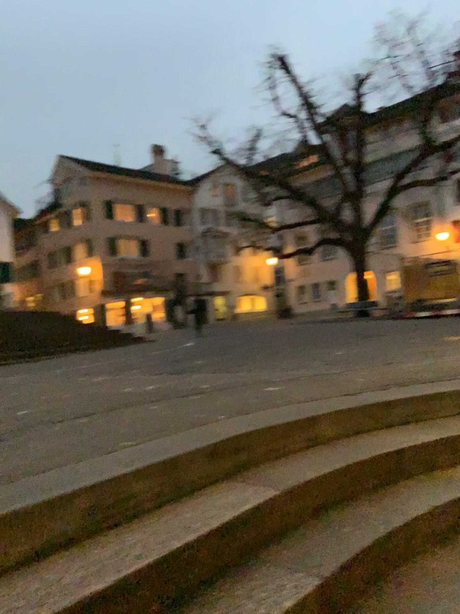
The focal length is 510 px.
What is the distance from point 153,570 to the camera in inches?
59.2

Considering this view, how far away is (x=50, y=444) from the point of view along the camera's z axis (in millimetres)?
2402

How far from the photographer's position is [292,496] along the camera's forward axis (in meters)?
2.05

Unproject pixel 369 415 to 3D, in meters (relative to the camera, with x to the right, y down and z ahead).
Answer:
(0.78, 0.64, 2.86)

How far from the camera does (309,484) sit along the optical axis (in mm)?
2102

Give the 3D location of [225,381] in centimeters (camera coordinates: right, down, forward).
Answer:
(-3, 73, 460)

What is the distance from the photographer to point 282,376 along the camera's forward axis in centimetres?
458

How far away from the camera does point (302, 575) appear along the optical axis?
1659 mm

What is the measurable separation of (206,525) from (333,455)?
3.13ft

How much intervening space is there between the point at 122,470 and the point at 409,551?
113cm

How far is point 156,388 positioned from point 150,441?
2.31 metres

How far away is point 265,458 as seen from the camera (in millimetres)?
2396

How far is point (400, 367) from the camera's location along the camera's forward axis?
14.3ft

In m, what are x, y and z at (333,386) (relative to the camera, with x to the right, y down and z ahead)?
(0.75, 0.62, 3.67)

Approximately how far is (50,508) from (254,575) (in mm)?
686

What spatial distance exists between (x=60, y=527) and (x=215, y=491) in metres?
0.65

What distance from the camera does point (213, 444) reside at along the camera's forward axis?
7.00 feet
